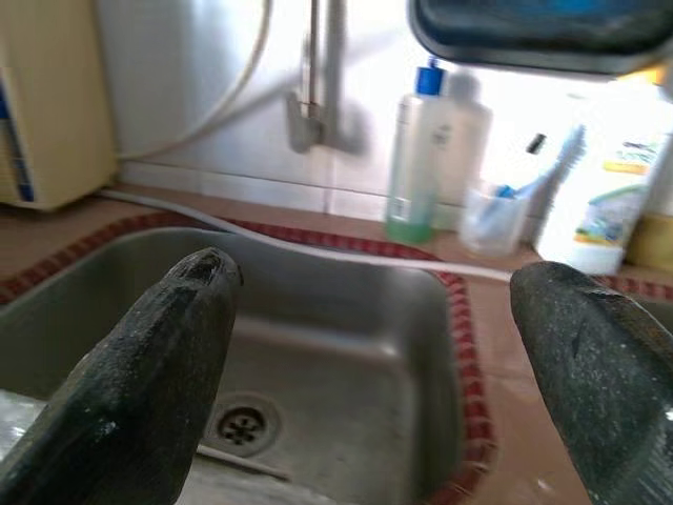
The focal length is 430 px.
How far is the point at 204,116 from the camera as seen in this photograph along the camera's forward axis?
567 mm

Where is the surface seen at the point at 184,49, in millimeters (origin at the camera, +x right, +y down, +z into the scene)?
(-196, -252, 537)

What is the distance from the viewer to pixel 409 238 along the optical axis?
525 mm

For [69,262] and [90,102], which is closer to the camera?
[69,262]

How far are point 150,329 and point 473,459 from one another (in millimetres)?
260

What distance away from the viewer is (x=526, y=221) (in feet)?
1.750

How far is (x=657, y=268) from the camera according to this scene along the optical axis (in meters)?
0.517

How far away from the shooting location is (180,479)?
0.230 feet

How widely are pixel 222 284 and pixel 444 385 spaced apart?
0.334m

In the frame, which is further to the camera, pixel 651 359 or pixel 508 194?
pixel 508 194

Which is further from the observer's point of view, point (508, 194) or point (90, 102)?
point (90, 102)

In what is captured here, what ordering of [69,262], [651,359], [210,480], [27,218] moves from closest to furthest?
[651,359] < [210,480] < [69,262] < [27,218]

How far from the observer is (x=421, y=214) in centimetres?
51.3

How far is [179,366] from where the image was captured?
0.220ft

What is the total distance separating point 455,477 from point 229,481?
0.139 meters

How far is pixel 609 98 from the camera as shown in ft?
1.420

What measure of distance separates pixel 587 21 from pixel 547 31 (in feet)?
0.110

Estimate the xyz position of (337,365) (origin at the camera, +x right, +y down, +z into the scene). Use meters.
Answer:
(0.000, 0.156, 0.546)

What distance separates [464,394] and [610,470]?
27.0cm

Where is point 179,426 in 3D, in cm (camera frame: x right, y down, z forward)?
(-2.6, 3.0, 6.8)

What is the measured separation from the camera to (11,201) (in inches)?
18.71

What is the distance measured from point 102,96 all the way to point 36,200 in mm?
173

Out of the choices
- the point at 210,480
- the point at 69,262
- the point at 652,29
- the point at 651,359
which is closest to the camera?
the point at 651,359
